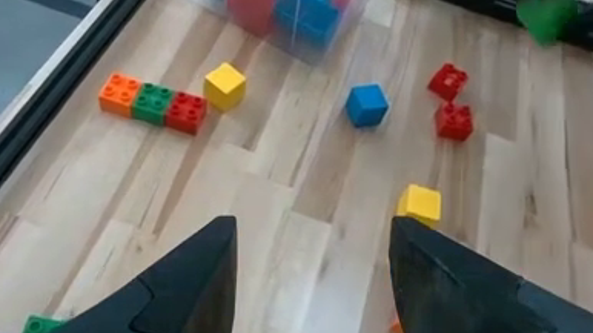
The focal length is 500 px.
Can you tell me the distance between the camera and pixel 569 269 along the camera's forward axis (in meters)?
0.47

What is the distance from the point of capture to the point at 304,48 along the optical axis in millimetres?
539

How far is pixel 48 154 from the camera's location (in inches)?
17.03

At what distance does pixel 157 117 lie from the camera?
1.522ft

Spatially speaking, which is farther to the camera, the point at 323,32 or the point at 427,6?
the point at 427,6

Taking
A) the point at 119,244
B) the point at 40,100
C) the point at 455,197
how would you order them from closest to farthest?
the point at 119,244
the point at 40,100
the point at 455,197

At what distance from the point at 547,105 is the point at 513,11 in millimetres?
143

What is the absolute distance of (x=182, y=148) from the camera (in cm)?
46.4

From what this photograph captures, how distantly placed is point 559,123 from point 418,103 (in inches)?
6.63

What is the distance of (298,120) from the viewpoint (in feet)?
1.67

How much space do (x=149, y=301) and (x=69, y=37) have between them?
50.8cm

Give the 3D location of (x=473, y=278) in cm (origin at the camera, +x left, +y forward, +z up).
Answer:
(-2.7, 7.7, -1.7)

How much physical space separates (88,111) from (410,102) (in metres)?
0.34

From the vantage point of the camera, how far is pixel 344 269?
16.93 inches

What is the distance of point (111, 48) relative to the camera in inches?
20.11

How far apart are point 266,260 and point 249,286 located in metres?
0.03

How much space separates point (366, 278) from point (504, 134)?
9.63 inches

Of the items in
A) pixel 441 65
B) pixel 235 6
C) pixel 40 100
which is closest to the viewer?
pixel 40 100

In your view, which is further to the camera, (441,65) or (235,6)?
(441,65)

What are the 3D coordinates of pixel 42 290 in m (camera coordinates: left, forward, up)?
(0.195, 0.372, -0.095)

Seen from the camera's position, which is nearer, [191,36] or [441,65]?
[191,36]

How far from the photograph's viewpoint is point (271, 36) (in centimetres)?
54.9

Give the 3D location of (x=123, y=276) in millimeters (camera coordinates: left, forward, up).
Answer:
(137, 390, -88)
